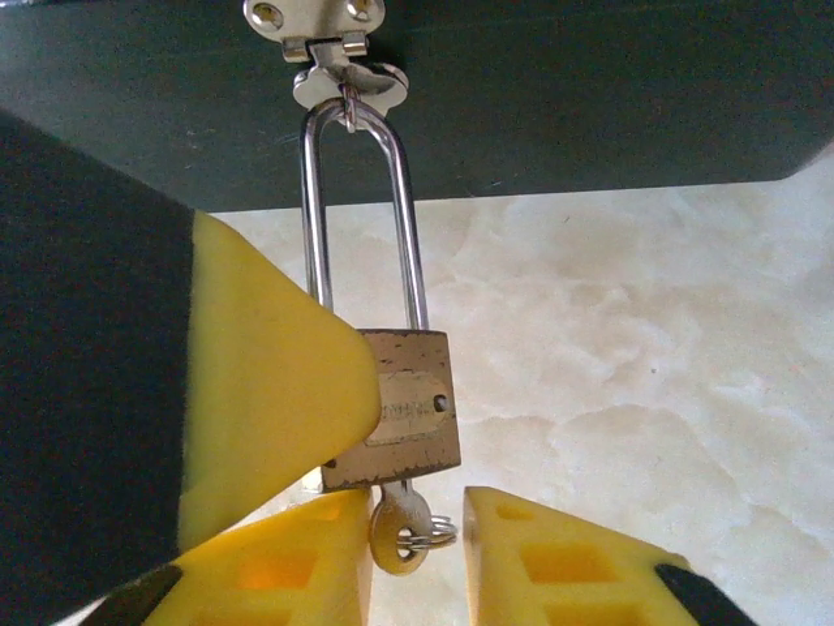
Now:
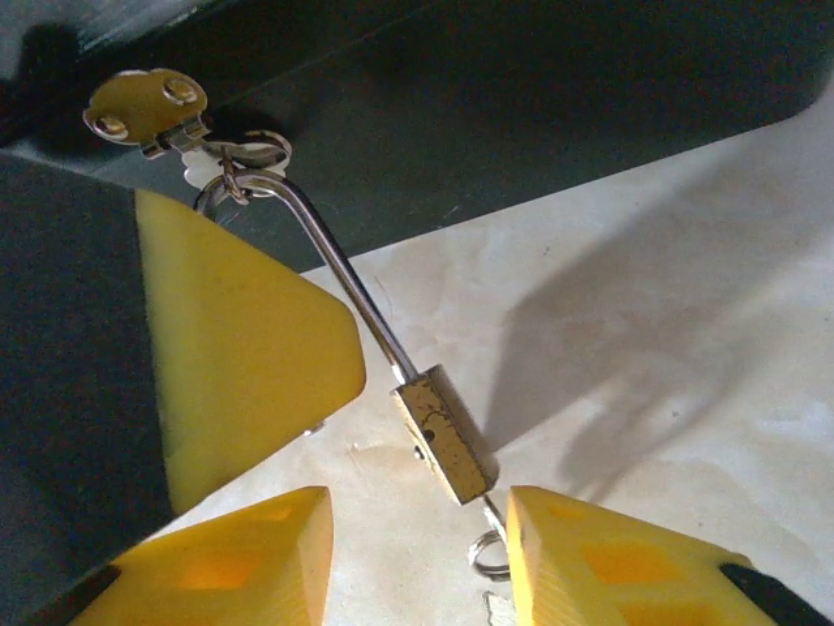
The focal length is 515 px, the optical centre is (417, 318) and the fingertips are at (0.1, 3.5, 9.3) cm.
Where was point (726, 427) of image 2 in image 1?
[690, 385]
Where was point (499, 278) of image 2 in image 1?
[521, 234]
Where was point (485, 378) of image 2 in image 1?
[495, 319]
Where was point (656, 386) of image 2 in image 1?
[641, 347]
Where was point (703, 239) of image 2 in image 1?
[694, 236]
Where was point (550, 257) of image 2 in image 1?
[569, 224]
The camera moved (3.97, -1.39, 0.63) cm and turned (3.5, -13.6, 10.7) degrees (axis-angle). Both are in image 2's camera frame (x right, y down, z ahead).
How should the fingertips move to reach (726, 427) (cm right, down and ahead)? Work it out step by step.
Match in image 1: (690, 385)
Lens distortion: small
Without the rotation = (690, 385) rotated by (-3.5, 13.6, -10.7) degrees = (889, 358)
Shift in x = 889 - 726 = 163 px
Pixels from centre = 889 - 417 = 472 px
Depth = (focal length * move right - pixels from centre * move ahead) / shift = (515 * 3.97 - 472 * 0.63) / 163 = (2044.55 - 297.36) / 163 = 1747.19 / 163 = 10.7 cm
Right of the camera = (x - centre x) * depth / focal length = (726 - 417) * 10.7 / 515 = 6.4 cm
Down from the camera = (y - centre y) * depth / focal length = (427 - 318) * 10.7 / 515 = 2.3 cm
Offset = (right, down, depth) - fingertips = (6.4, 2.3, 10.7) - (0.1, 3.5, 9.3) = (6.3, -1.2, 1.4) cm
If I closed now, would that point be between the fingertips? no
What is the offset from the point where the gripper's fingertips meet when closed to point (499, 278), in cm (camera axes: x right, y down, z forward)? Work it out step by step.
Match in image 1: (521, 234)
Lens distortion: small
Without the rotation = (521, 234) rotated by (-3.5, 13.6, -10.7) degrees = (639, 230)
Shift in x = 639 - 499 = 140 px
Pixels from centre = 639 - 417 = 222 px
Depth = (focal length * move right - pixels from centre * move ahead) / shift = (515 * 3.97 - 222 * 0.63) / 140 = (2044.55 - 139.86) / 140 = 1904.69 / 140 = 13.6 cm
Right of the camera = (x - centre x) * depth / focal length = (499 - 417) * 13.6 / 515 = 2.2 cm
Down from the camera = (y - centre y) * depth / focal length = (278 - 318) * 13.6 / 515 = -1.1 cm
Offset = (right, down, depth) - fingertips = (2.2, -1.1, 13.6) - (0.1, 3.5, 9.3) = (2.1, -4.6, 4.3) cm
If I closed now, would that point be between the fingertips? no
